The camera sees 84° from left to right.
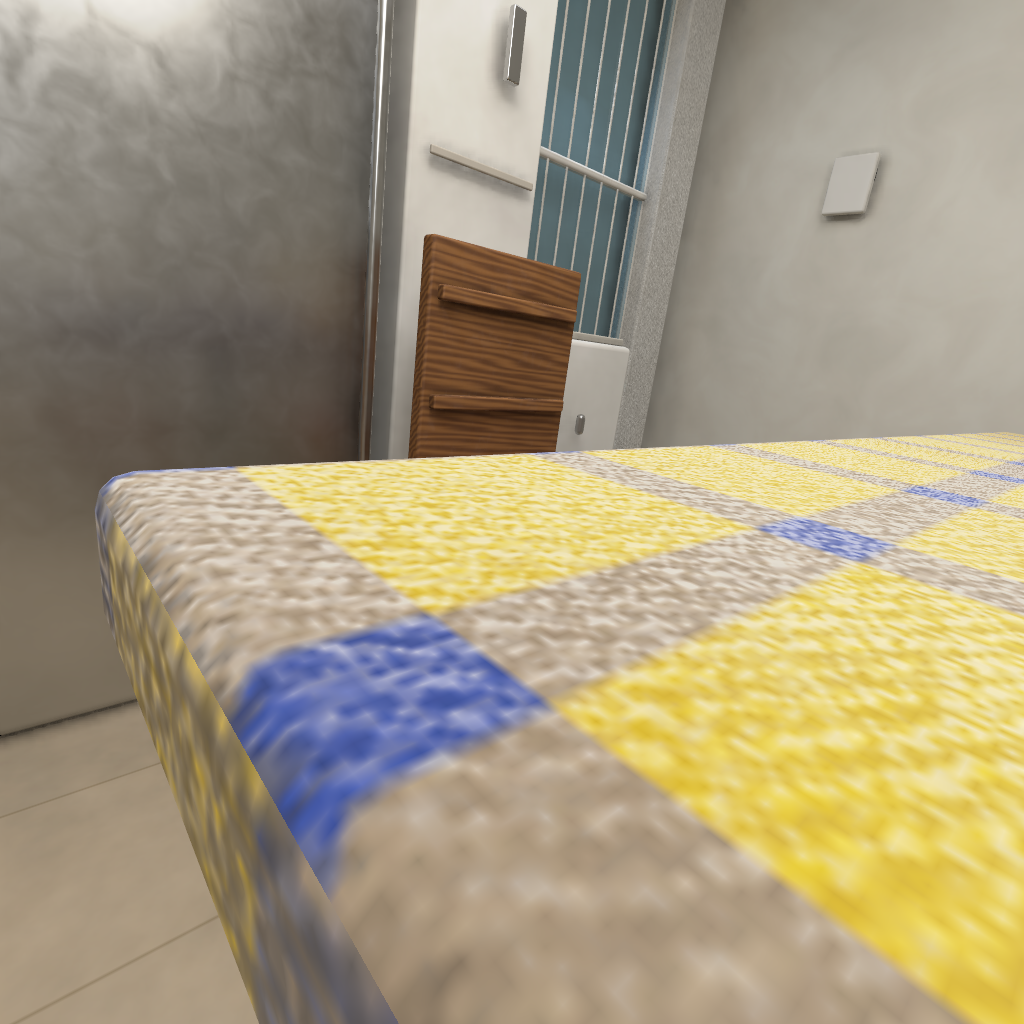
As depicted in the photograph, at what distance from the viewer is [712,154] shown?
280.4 cm

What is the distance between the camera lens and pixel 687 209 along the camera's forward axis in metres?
2.931

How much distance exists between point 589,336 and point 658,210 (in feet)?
3.744

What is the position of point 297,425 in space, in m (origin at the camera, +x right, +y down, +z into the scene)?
(-0.470, -0.189, 1.240)

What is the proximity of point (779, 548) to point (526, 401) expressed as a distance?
1.210m

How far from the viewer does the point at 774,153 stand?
2590mm

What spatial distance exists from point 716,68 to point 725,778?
358.2 centimetres

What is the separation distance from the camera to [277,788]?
0.247 feet

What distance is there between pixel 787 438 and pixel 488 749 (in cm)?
293.0

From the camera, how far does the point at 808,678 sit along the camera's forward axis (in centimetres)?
11.0

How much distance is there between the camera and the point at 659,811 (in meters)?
0.073

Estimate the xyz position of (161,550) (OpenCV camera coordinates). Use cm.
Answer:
(-8.3, 0.9, 13.4)

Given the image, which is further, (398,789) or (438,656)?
(438,656)

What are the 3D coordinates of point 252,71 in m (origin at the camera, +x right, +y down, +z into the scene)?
(-0.459, -0.779, 1.001)

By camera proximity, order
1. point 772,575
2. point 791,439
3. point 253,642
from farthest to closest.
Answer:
point 791,439 → point 772,575 → point 253,642

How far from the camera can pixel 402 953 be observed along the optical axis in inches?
2.20

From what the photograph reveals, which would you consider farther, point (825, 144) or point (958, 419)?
point (825, 144)

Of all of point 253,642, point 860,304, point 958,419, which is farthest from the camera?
point 860,304

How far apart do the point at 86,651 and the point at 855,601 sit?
4.395 feet

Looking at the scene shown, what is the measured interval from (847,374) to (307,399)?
90.19 inches

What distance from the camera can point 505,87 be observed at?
1383mm

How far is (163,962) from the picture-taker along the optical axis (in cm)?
73.0

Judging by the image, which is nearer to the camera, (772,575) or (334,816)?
(334,816)
